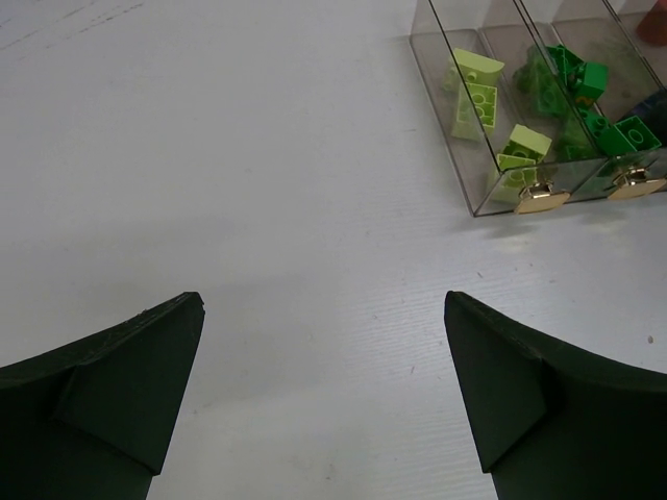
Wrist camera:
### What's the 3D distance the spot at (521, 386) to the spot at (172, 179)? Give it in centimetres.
32.4 centimetres

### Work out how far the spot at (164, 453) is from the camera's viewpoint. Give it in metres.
0.119 metres

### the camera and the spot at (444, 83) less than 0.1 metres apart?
no

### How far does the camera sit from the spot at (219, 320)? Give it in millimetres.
294 millimetres

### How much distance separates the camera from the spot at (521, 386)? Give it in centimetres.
8.8 centimetres

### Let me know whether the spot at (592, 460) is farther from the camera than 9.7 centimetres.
no

